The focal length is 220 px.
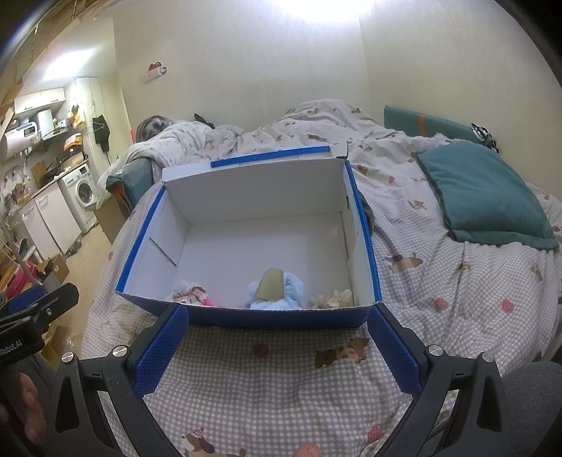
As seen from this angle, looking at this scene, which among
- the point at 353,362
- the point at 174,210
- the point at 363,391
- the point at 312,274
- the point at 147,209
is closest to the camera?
the point at 363,391

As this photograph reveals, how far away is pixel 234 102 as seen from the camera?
141.8 centimetres

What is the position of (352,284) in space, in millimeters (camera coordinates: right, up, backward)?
(111, -61, -310)

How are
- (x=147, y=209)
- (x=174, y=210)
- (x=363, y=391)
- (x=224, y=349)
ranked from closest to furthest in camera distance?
(x=363, y=391) → (x=224, y=349) → (x=174, y=210) → (x=147, y=209)

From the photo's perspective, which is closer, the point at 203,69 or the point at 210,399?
the point at 210,399

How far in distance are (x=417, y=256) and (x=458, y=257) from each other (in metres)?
0.088

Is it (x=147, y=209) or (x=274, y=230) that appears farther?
(x=147, y=209)

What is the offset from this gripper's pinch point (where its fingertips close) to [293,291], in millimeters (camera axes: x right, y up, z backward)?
(18, -26, -148)

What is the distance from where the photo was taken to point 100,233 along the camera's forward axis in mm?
1871

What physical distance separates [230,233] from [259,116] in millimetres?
1480

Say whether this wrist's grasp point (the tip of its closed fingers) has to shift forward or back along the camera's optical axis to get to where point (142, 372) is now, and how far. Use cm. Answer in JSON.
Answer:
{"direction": "back", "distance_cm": 7.2}

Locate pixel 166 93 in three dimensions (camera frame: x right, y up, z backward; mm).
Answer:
(-918, 1220, -1261)

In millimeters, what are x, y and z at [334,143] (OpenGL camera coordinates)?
(294, 534, -1037)

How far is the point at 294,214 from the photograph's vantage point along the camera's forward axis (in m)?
0.415

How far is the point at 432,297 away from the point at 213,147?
1.274 meters

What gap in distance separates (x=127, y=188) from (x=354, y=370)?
2.365 ft

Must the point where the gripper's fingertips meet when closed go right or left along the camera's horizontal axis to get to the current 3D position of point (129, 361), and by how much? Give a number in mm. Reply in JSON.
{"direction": "left", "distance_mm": 55}

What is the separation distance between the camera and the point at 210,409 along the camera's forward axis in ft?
0.610

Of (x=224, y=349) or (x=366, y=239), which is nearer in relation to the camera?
(x=366, y=239)

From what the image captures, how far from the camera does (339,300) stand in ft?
0.908

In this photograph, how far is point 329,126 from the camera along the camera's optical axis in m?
1.122

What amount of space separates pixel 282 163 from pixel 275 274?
175mm

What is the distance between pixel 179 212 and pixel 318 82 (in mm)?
1652

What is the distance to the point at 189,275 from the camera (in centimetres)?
37.6

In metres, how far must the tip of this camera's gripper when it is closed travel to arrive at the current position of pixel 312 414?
0.150

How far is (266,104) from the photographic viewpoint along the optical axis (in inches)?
57.36

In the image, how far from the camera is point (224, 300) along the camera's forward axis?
33.2 cm
